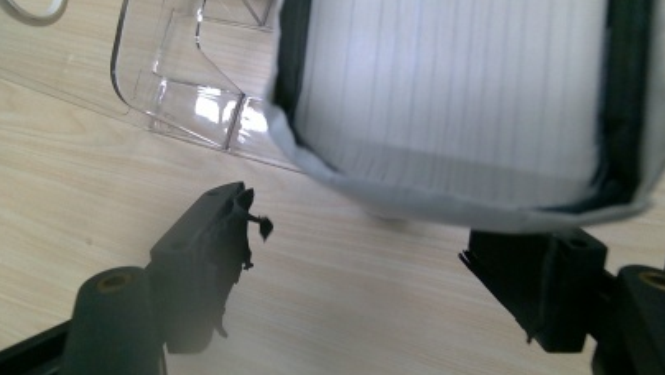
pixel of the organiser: (185, 78)
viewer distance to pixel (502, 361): 23.1 cm.
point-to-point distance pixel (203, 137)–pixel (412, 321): 20.6 cm.
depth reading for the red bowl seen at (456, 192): Not in the image.
